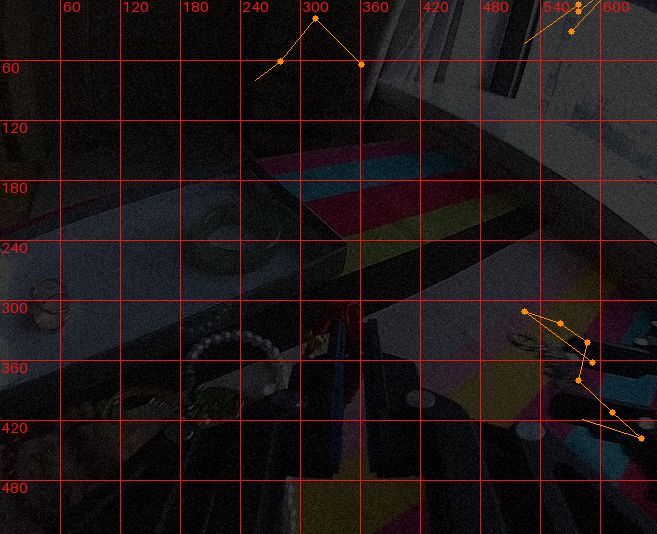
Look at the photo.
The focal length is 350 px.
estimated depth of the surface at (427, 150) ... 53 cm
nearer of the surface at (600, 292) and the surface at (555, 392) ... The surface at (555, 392)
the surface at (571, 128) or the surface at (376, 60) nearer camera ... The surface at (376, 60)
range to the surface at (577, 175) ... 40 cm
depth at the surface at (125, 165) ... 66 cm
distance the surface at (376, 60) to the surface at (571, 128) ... 55 cm
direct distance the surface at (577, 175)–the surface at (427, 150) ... 24 cm
